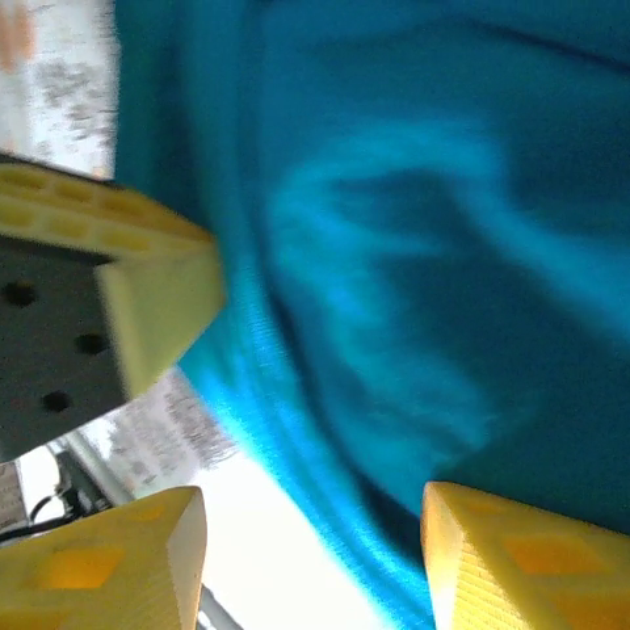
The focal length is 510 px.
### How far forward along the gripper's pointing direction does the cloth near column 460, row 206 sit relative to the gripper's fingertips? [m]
0.019

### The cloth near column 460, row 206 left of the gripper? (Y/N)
N.

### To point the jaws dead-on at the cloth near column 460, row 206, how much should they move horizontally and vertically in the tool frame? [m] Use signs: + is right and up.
(0.025, 0.051)

